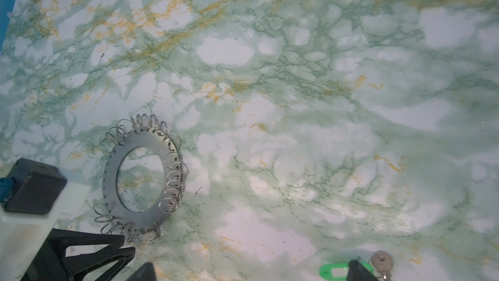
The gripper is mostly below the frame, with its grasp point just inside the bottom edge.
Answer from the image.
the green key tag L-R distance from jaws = Right: 3 inches.
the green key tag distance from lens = 8 inches.
